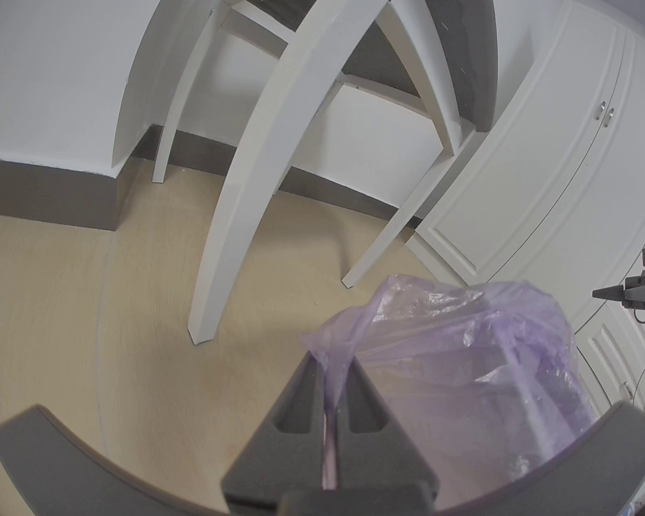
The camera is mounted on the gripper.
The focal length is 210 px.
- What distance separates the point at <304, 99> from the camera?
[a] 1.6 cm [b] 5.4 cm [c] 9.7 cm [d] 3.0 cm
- c
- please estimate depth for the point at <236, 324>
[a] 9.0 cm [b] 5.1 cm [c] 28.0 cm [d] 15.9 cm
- c
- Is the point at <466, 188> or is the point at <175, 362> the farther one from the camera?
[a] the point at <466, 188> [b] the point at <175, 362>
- a
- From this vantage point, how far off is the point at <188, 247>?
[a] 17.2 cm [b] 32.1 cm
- b
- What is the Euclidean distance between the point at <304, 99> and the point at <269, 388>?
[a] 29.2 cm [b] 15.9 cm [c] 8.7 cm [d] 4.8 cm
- a
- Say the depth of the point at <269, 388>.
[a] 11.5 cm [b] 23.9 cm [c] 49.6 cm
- b
